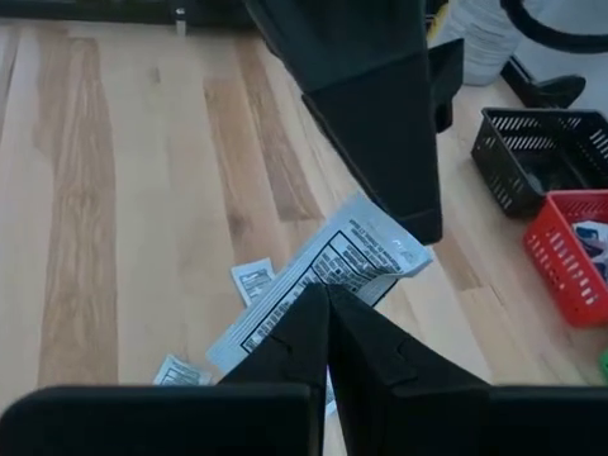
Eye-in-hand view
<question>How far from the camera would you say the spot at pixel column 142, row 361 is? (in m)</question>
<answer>0.263 m</answer>
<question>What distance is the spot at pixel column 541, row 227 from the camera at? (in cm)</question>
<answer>36.7 cm</answer>
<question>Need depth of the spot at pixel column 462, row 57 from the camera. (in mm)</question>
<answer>153 mm</answer>
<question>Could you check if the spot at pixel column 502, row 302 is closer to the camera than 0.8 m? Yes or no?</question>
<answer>Yes</answer>
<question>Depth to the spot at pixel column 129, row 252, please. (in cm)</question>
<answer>30.3 cm</answer>
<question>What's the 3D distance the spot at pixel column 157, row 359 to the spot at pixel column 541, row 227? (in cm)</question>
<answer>33.2 cm</answer>
